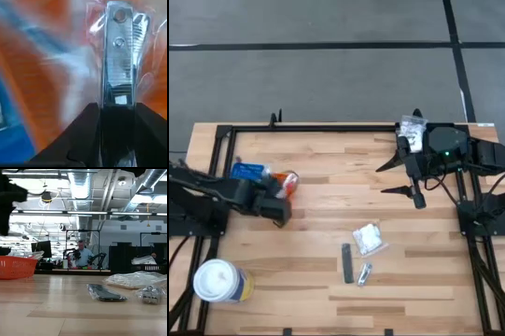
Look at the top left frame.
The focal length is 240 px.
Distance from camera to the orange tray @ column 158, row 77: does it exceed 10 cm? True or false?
True
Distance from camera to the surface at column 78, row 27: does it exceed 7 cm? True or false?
True
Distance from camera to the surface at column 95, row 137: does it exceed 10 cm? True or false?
False
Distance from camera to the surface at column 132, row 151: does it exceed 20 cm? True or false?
False
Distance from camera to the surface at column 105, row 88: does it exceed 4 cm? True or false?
True
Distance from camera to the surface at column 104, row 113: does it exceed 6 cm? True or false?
True
